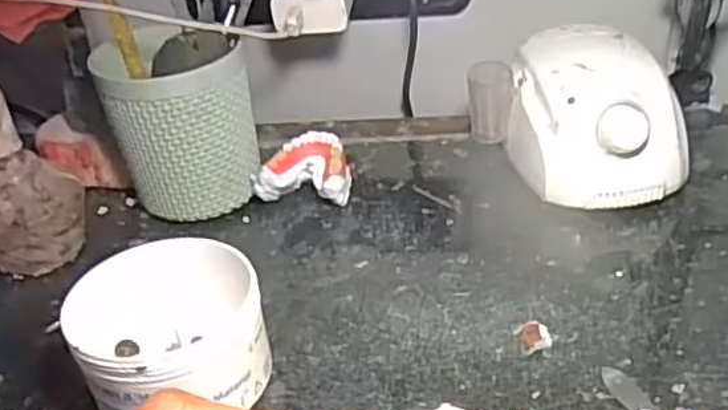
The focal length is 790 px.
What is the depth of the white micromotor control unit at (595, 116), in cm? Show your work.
Edge pixels: (503, 142), (689, 143)
Physical size: about 12.8 cm
Apparent size = sqrt((689 - 503)^2 + (143 - 142)^2) = 186 px
Distance from the camera = focal length * physical size / apparent size = 790 * 12.8 / 186 = 54.4 cm
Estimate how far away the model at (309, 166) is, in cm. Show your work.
Edge pixels: (253, 177), (352, 177)
Physical size: about 6.9 cm
Apparent size = 352 - 253 = 99 px
Distance from the camera = focal length * physical size / apparent size = 790 * 6.9 / 99 = 55.1 cm
